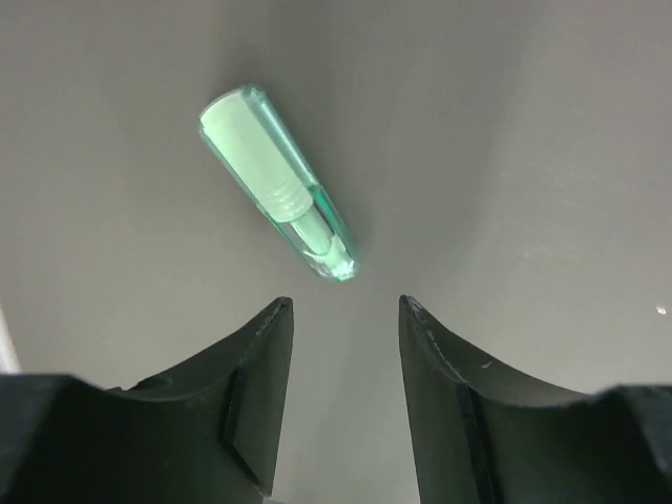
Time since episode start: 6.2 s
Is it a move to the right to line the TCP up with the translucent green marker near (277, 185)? no
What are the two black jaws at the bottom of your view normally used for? Gripping and picking up objects
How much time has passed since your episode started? 6.2 s
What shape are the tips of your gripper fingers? Tapered, narrowing to points
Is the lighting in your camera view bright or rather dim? The lighting is rather dim, with soft shadows on the surface.
